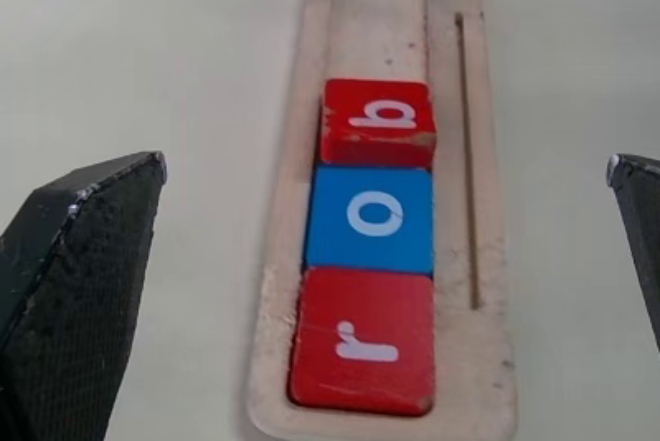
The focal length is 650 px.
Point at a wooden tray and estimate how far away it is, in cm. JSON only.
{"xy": [385, 18], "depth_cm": 21.8}
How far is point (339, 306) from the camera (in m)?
0.149
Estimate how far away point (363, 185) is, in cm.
17.0
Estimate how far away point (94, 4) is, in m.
0.224
